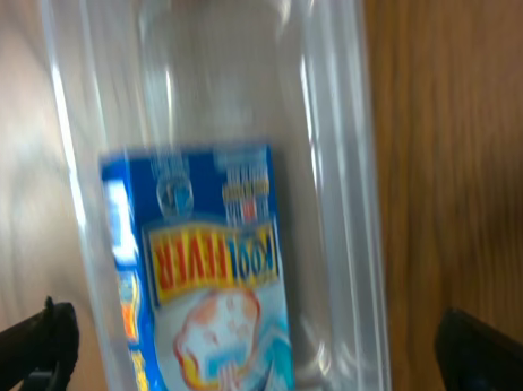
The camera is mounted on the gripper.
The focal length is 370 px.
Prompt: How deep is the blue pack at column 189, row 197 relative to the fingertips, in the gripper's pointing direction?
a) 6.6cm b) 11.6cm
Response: b) 11.6cm

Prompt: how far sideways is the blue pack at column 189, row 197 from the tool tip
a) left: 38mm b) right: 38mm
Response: a) left: 38mm

